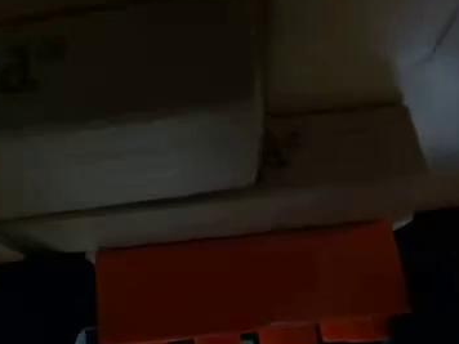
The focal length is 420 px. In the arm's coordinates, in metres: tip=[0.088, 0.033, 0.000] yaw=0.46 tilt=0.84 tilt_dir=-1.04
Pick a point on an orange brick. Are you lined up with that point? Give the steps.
Orange brick: pixel (246, 284)
Spot straight below the gripper: (227, 203)
Offset right in the picture ≈ 0.000 m
Offset up in the picture ≈ 0.018 m, ignoring height (the point only appears below the landing spot because of the viewpoint)
Picture right, in the arm's axes = (cos(yaw), sin(yaw)) = (cos(0.46), sin(0.46)) = (0.896, 0.444)
Picture up, in the arm's axes = (-sin(yaw), cos(yaw)) = (-0.444, 0.896)
Move = offset right · picture right + offset up · picture up = 0.000 · (0.896, 0.444) + 0.018 · (-0.444, 0.896) = (-0.008, 0.016) m
New position = tip + move = (0.088, 0.033) + (-0.008, 0.016) = (0.080, 0.049) m
Distance to move = √((-0.008)² + 0.016²) = 0.018 m
Lined up (within 0.02 m)? 0.018 < 0.02, so yes
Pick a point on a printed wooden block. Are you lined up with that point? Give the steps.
Printed wooden block: pixel (21, 84)
Spot straight below the gripper: (227, 203)
Offset right in the picture ≈ -0.028 m
Offset up in the picture ≈ 0.072 m
Picture right, in the arm's axes = (cos(yaw), sin(yaw)) = (cos(0.46), sin(0.46)) = (0.896, 0.444)
Picture up, in the arm's axes = (-sin(yaw), cos(yaw)) = (-0.444, 0.896)
Move = offset right · picture right + offset up · picture up = -0.028 · (0.896, 0.444) + 0.072 · (-0.444, 0.896) = (-0.057, 0.052) m
New position = tip + move = (0.088, 0.033) + (-0.057, 0.052) = (0.031, 0.085) m
Distance to move = √((-0.057)² + 0.052²) = 0.077 m
Lined up (within 0.02 m)? 0.077 ≥ 0.02, so no
